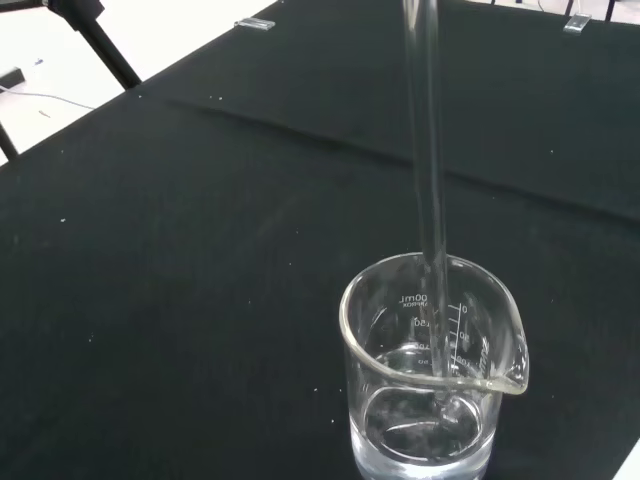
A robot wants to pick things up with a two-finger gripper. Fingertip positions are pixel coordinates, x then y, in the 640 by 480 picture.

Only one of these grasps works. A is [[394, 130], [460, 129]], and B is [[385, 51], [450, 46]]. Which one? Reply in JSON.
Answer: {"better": "A", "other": "misses"}

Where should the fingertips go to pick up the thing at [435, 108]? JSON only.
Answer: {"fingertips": [[399, 137], [454, 135]]}

